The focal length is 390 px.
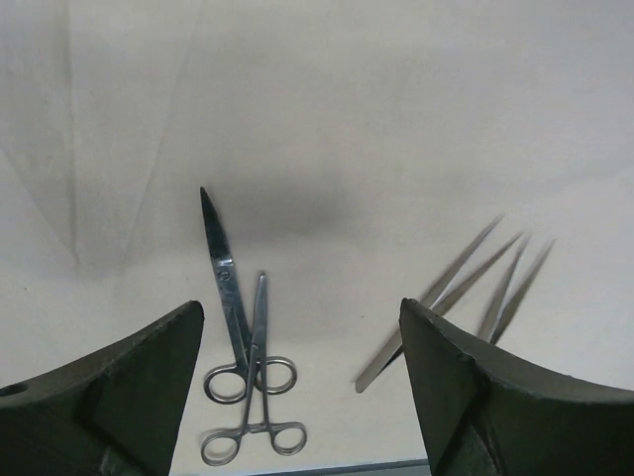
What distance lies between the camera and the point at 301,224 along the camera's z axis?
0.619 feet

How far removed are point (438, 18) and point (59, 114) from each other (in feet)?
0.52

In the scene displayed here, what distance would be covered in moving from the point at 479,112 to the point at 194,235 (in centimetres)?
14.5

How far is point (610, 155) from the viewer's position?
0.20m

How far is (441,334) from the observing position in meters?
0.10

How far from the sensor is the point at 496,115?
17.9cm

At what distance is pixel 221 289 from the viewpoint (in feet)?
0.65

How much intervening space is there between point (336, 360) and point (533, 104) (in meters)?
0.17

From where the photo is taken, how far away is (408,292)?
0.22 metres

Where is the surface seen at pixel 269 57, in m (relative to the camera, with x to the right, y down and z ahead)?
(-0.022, -0.074, 0.155)

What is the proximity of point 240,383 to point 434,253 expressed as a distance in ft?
0.44

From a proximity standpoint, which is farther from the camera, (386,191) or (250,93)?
(386,191)

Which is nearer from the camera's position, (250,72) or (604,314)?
(250,72)

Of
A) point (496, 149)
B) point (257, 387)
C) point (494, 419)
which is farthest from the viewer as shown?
point (257, 387)

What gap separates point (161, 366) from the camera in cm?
10.7

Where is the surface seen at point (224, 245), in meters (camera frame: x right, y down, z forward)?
(-0.048, 0.002, 0.187)

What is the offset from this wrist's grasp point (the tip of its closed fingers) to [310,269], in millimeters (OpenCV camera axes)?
(1, -10, 52)

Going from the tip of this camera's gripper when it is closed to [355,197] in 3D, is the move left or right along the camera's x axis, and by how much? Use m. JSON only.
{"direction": "right", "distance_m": 0.023}

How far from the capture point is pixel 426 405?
11.5 cm

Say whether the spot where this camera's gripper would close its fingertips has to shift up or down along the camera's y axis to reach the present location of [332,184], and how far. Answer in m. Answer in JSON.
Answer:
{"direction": "up", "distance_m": 0.051}

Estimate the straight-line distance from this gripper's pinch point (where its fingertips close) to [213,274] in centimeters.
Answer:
6.6

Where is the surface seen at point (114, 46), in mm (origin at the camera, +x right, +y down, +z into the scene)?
(-80, -74, 145)

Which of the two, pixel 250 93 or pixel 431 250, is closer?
pixel 250 93

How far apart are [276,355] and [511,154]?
0.17 m

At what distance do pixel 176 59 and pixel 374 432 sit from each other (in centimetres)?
25.1

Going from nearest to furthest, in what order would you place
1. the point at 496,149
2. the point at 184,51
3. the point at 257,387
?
the point at 184,51, the point at 496,149, the point at 257,387

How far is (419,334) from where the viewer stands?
0.395ft
